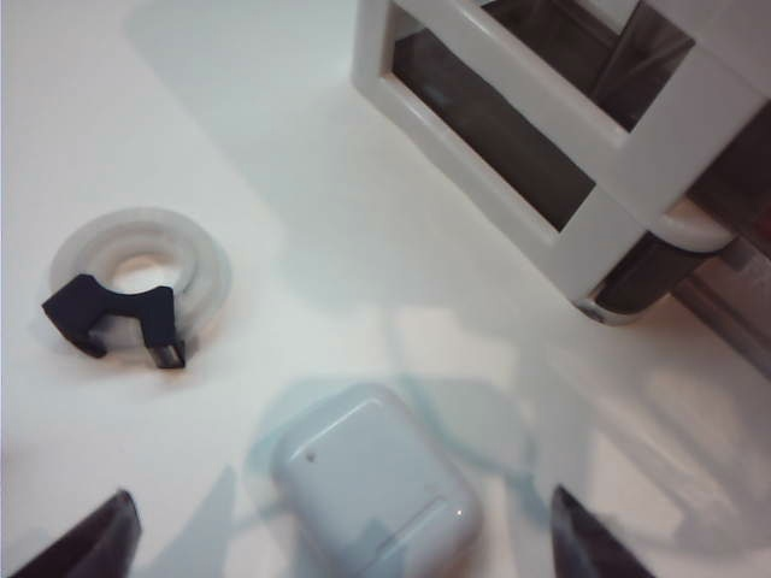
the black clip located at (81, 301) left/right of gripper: Left
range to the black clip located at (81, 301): 160 millimetres
